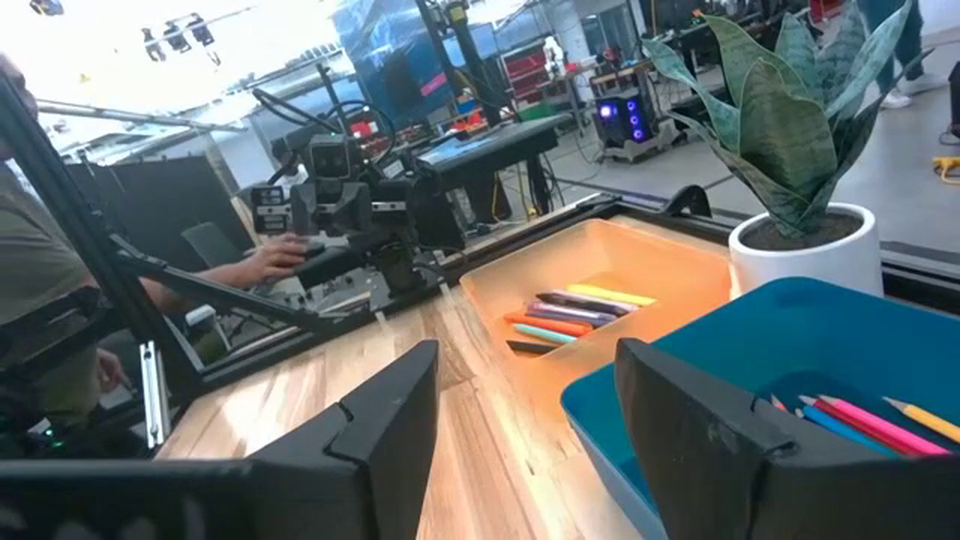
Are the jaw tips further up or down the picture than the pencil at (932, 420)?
up
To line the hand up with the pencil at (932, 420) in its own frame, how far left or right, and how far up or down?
0.231 m right; 0.110 m down
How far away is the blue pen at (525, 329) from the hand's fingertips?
around 0.430 m
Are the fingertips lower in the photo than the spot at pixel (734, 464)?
no
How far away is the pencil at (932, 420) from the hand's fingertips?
around 0.283 m
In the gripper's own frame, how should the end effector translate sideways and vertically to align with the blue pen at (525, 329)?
0.036 m right; 0.190 m down
